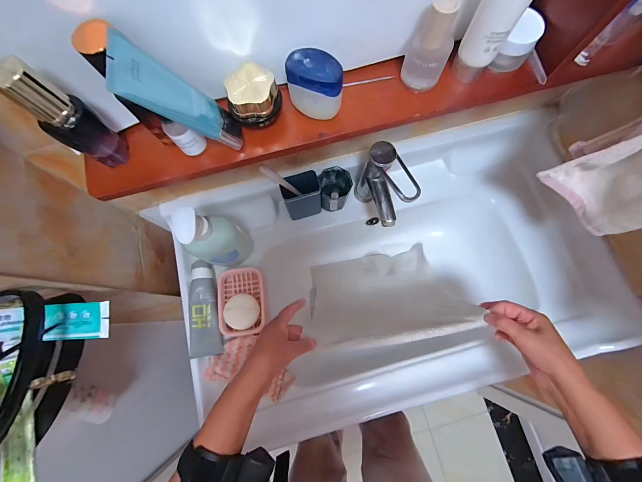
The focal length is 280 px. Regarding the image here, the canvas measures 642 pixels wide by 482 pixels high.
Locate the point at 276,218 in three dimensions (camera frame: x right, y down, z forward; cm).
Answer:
(-9.5, -4.6, 59.3)

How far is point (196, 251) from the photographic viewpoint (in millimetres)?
445

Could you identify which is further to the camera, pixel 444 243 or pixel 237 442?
pixel 444 243

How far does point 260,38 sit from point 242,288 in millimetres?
410

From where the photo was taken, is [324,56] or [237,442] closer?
[324,56]

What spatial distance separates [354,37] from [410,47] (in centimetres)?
6.2

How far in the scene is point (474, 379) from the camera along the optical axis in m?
0.491

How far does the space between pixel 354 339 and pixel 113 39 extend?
18.00 inches

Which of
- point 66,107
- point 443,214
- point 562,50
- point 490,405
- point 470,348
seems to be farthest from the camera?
point 490,405

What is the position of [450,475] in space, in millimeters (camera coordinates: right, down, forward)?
(492, 892, 1073)

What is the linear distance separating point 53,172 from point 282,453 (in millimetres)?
698

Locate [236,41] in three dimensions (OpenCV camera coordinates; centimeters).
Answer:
(-7.9, -18.6, 26.3)

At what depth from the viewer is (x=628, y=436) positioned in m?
0.288

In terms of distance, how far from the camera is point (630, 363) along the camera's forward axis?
0.534m

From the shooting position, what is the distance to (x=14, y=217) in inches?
12.84

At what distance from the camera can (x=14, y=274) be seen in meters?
0.317

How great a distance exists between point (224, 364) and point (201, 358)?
41 mm

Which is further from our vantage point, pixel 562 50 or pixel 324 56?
pixel 562 50

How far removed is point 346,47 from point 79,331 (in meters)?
0.456

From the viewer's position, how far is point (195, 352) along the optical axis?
48.7 cm

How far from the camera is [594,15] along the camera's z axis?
0.869 ft

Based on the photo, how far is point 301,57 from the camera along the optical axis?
10.53 inches

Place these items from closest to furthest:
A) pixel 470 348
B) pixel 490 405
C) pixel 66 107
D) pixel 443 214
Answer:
pixel 66 107 < pixel 470 348 < pixel 443 214 < pixel 490 405
